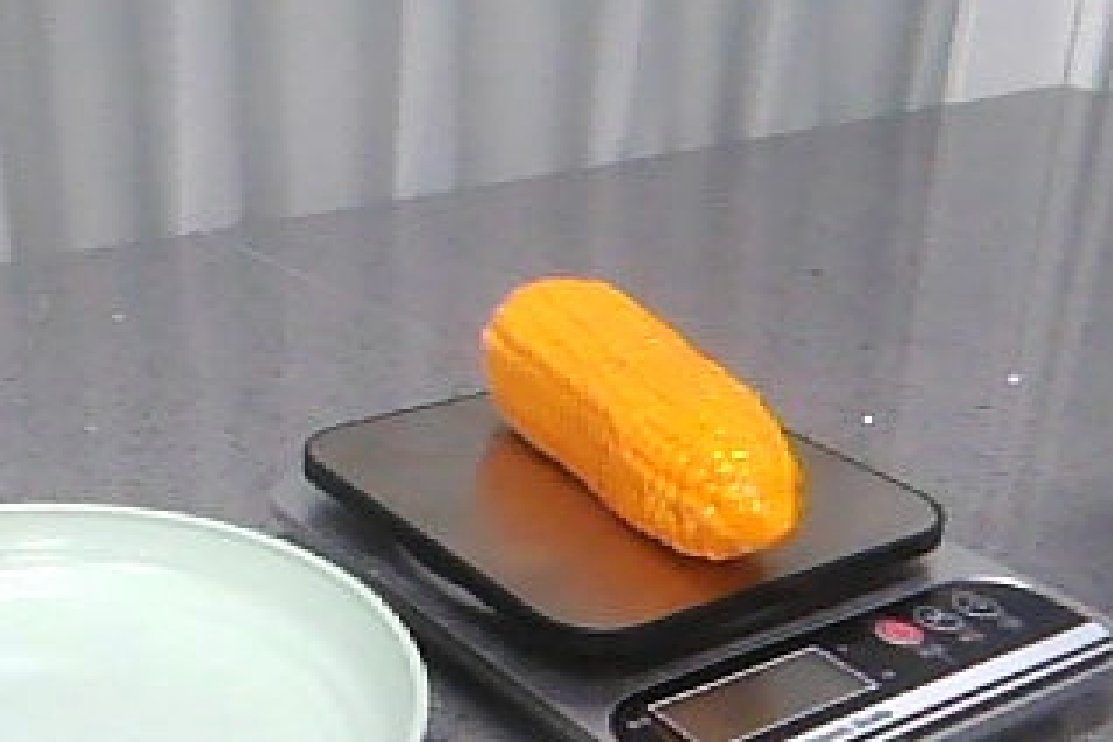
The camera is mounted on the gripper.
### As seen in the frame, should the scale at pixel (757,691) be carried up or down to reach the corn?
Up.

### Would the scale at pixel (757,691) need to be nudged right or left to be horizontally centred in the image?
Left.

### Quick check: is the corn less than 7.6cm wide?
Yes.

